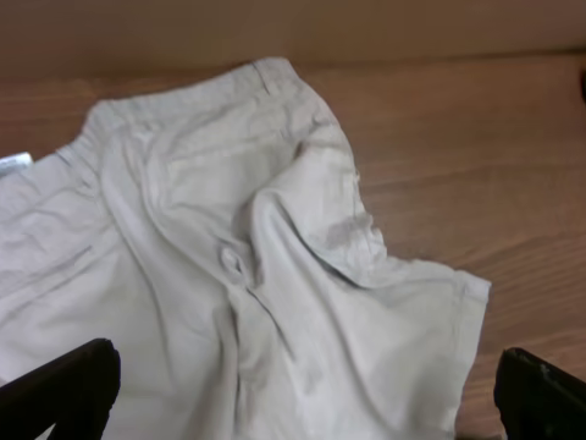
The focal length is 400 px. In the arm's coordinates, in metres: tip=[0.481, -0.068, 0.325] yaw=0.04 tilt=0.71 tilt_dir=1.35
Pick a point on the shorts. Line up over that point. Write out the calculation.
Shorts: pixel (180, 240)
Where the gripper would land: (238, 323)
Offset right in the picture: about -0.065 m
Offset up in the picture: about 0.085 m
Picture right, in the arm's axes = (cos(yaw), sin(yaw)) = (cos(0.04), sin(0.04)) = (0.999, 0.040)
Picture up, in the arm's axes = (-sin(yaw), cos(yaw)) = (-0.040, 0.999)
Move = offset right * picture right + offset up * picture up = -0.065 * (0.999, 0.040) + 0.085 * (-0.040, 0.999) = (-0.068, 0.082) m
New position = tip + move = (0.481, -0.068) + (-0.068, 0.082) = (0.413, 0.014) m
Length of the move = sqrt((-0.068)^2 + 0.082^2) = 0.107 m
Lined up before moving (within 0.02 m)? 0.107 >= 0.02, so no
